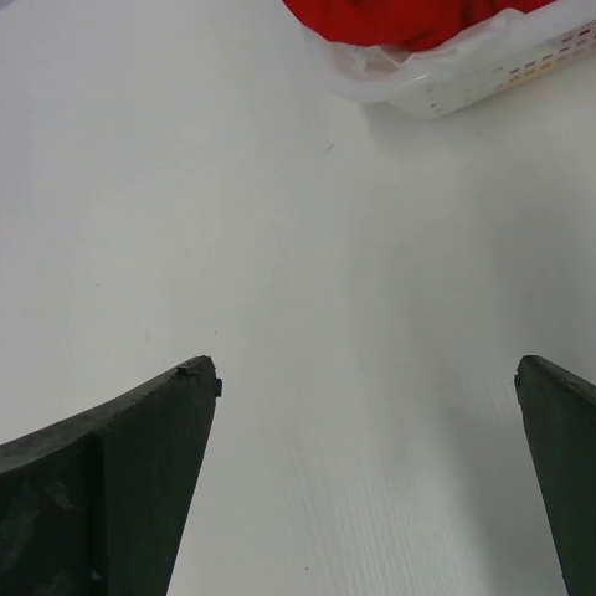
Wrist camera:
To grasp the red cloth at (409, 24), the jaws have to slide right.
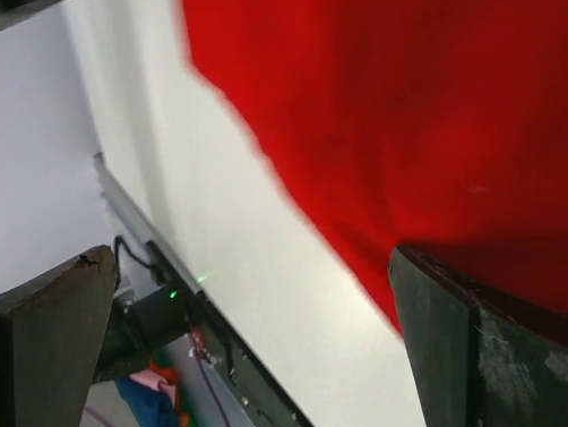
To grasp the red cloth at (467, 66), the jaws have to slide right.
